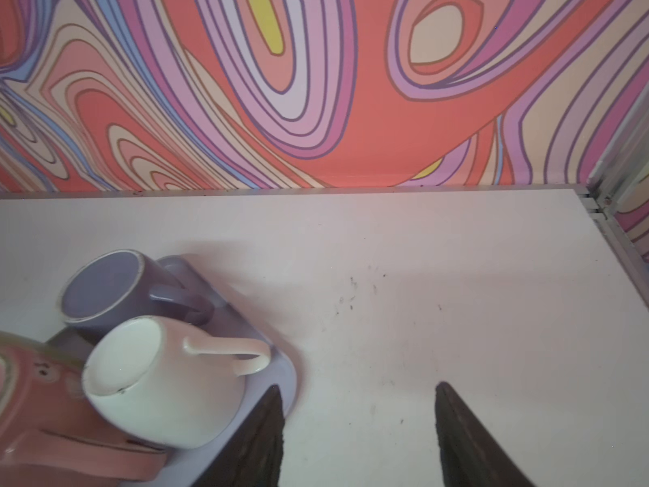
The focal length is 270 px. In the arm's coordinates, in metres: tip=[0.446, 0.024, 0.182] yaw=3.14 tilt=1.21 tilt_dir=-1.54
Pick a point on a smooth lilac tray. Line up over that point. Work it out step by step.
Smooth lilac tray: pixel (189, 462)
Going straight down, the gripper lands at: (371, 460)
Error right in the picture ≈ -0.154 m
Error up in the picture ≈ 0.003 m
Picture right, in the arm's axes = (cos(yaw), sin(yaw)) = (cos(3.14), sin(3.14)) = (-1.000, 0.002)
Picture up, in the arm's axes = (-sin(yaw), cos(yaw)) = (-0.002, -1.000)
Move = error right × picture right + error up × picture up = -0.154 × (-1.000, 0.002) + 0.003 × (-0.002, -1.000) = (0.154, -0.003) m
Target = tip + move = (0.446, 0.024) + (0.154, -0.003) = (0.600, 0.021) m
Length of the move = √(0.154² + (-0.003)²) = 0.154 m
Lined up already (within 0.02 m)? 0.154 ≥ 0.02, so no
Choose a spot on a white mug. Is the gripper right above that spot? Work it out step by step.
White mug: pixel (162, 374)
Going straight down, the gripper lands at: (371, 460)
Error right in the picture ≈ -0.132 m
Error up in the picture ≈ 0.037 m
Picture right, in the arm's axes = (cos(yaw), sin(yaw)) = (cos(3.14), sin(3.14)) = (-1.000, 0.002)
Picture up, in the arm's axes = (-sin(yaw), cos(yaw)) = (-0.002, -1.000)
Move = error right × picture right + error up × picture up = -0.132 × (-1.000, 0.002) + 0.037 × (-0.002, -1.000) = (0.132, -0.037) m
Target = tip + move = (0.446, 0.024) + (0.132, -0.037) = (0.578, -0.013) m
Length of the move = √(0.132² + (-0.037)²) = 0.137 m
Lined up (within 0.02 m)? 0.137 ≥ 0.02, so no
